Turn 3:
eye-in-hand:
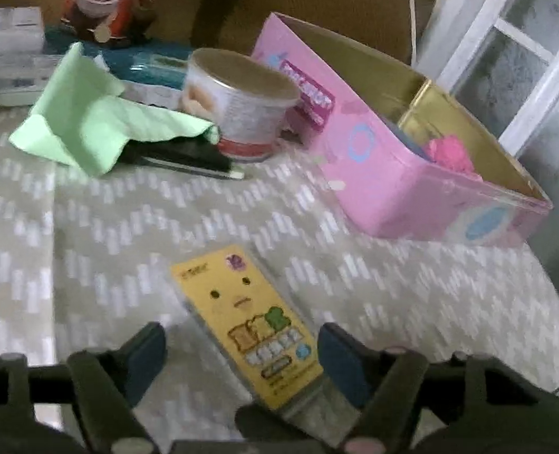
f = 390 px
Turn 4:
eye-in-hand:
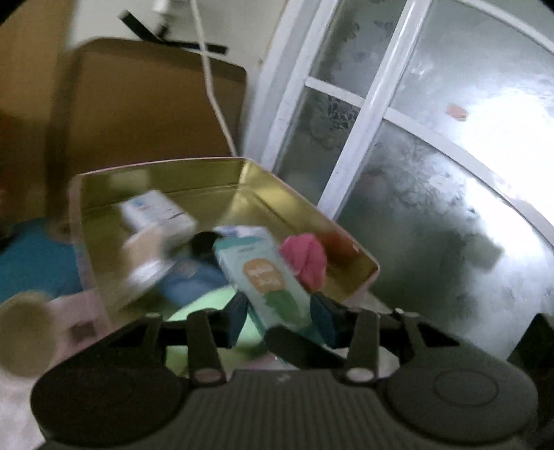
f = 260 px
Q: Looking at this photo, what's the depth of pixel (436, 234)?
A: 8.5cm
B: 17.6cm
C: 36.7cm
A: C
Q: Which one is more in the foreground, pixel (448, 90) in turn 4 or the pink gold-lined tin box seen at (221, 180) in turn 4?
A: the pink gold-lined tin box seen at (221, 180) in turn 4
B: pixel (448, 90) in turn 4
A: B
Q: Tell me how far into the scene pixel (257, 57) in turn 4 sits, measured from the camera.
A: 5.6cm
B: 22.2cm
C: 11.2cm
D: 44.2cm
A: D
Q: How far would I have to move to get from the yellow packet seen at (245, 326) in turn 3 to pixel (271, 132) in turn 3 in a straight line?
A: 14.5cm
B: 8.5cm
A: A
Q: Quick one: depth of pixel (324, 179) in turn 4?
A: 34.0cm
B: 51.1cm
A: B
